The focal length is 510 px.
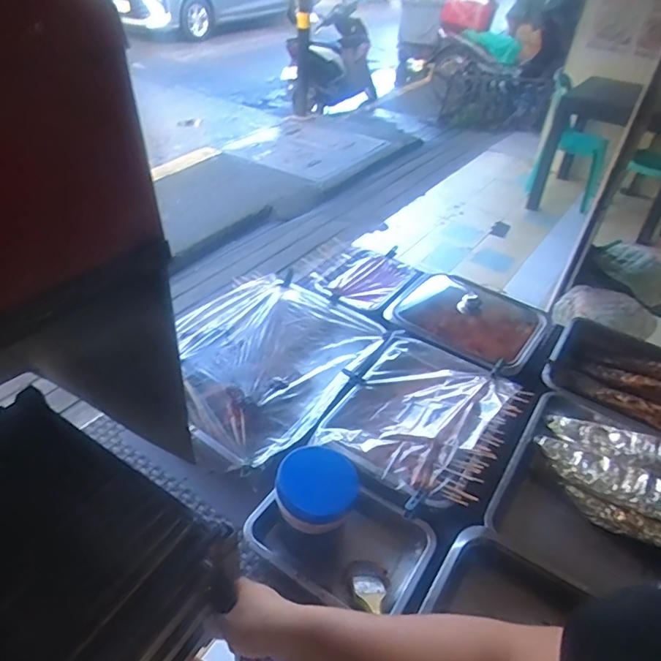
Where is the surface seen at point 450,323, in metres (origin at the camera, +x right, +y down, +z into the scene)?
(0.291, -0.017, 1.234)

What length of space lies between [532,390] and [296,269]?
0.627 metres

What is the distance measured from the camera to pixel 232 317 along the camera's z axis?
3.797 feet

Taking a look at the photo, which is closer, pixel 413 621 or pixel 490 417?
pixel 413 621

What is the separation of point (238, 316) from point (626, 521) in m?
0.839

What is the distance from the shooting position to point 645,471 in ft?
2.885

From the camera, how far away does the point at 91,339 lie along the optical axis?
0.628m

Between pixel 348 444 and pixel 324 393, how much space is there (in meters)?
0.139

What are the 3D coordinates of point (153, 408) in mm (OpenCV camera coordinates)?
(-225, 99, 646)

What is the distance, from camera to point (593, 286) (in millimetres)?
1819

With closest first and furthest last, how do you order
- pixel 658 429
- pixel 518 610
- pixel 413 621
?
1. pixel 413 621
2. pixel 518 610
3. pixel 658 429

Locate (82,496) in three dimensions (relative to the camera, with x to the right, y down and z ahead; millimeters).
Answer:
(-308, 205, 630)

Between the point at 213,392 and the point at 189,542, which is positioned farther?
the point at 213,392

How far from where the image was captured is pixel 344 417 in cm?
94.5

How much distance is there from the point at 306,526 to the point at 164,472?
30.6 cm

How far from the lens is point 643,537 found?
0.823 meters

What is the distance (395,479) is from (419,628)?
37.6 cm

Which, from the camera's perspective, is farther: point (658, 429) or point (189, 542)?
point (658, 429)

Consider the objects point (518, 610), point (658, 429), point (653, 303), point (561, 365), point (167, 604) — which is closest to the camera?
point (167, 604)

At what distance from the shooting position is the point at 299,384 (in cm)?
101.9

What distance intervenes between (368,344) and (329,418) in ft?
0.838

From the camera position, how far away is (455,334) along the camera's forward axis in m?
1.247

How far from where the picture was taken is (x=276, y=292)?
1211mm
